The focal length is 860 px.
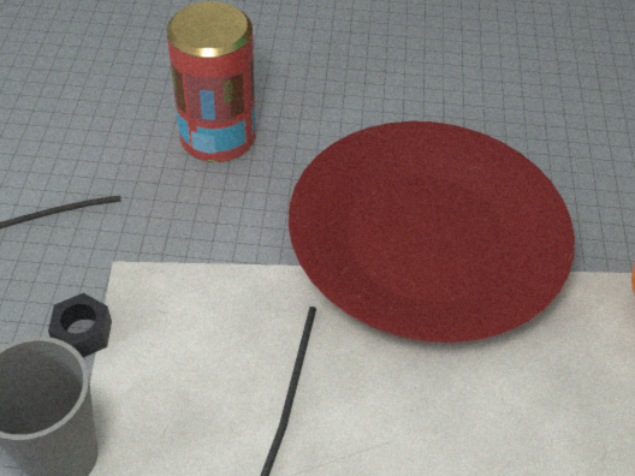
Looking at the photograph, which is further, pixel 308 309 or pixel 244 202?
pixel 244 202

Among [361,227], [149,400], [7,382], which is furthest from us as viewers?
[361,227]

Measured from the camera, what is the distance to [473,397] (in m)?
0.60

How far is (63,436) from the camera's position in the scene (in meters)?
0.49

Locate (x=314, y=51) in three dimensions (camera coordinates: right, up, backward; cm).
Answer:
(-0.3, 18.0, -83.3)

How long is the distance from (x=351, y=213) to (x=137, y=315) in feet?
0.62

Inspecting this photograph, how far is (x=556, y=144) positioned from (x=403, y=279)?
21.2cm

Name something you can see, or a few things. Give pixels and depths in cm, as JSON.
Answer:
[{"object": "nut", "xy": [77, 313], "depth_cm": 62.5}, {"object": "cup", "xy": [35, 403], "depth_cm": 55.0}, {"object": "plate", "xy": [431, 231], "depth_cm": 69.2}]

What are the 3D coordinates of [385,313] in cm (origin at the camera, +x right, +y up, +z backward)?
(4.9, -5.5, -62.8)

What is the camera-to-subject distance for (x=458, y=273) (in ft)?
2.19

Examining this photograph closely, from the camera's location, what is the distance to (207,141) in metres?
0.71

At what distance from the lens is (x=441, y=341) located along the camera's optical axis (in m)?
0.60

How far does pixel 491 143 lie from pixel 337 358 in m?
0.24

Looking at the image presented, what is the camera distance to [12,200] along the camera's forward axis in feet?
2.31

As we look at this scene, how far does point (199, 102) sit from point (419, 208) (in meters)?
0.20

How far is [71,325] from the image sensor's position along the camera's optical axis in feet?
2.07

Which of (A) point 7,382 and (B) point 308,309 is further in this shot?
(B) point 308,309

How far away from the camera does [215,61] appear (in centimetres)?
64.7
